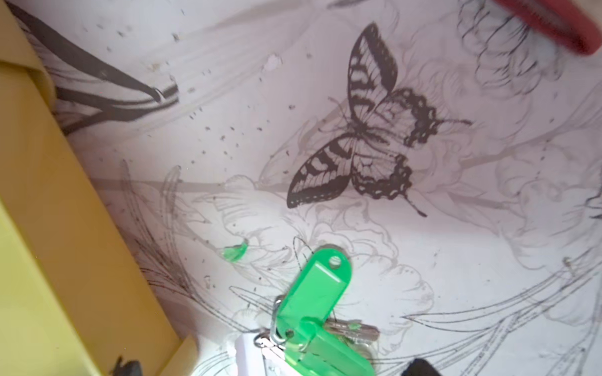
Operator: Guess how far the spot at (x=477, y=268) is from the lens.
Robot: Approximately 166 mm.
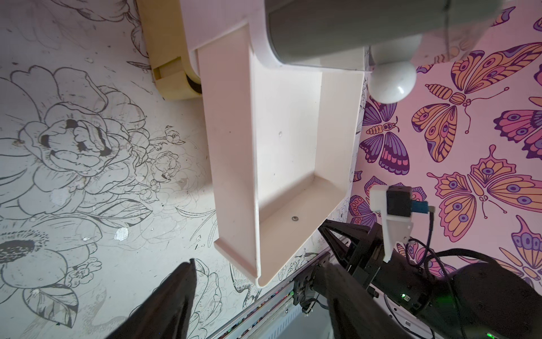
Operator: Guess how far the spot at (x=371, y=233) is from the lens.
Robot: Approximately 292 mm.
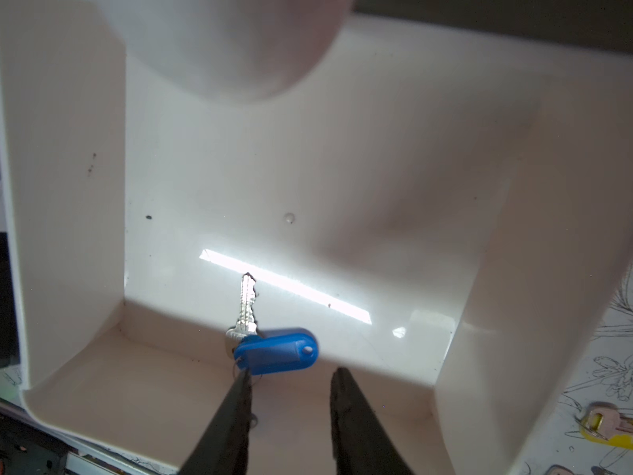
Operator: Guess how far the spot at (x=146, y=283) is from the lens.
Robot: Approximately 174 mm.
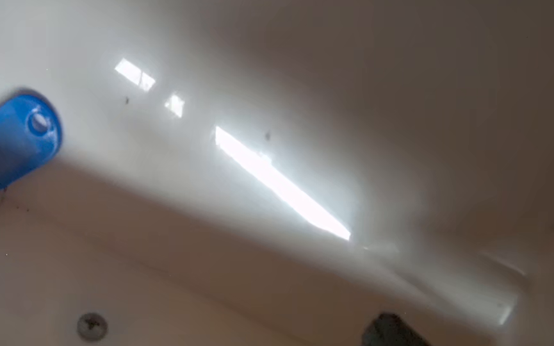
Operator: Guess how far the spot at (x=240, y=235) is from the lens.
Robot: Approximately 147 mm.
